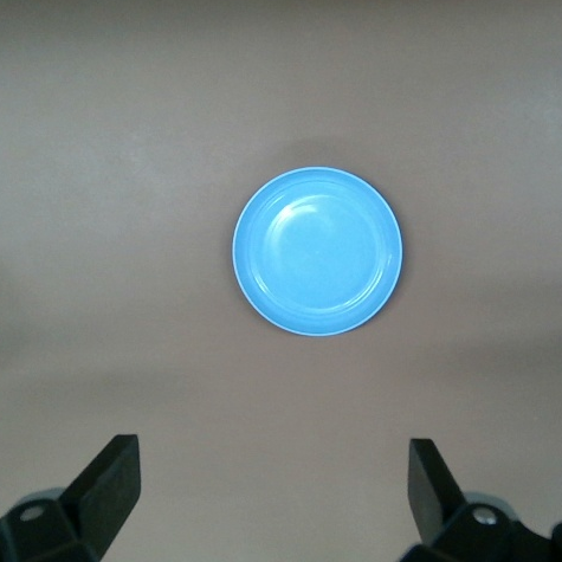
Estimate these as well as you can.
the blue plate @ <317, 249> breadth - 20 centimetres
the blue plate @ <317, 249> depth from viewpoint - 56 centimetres
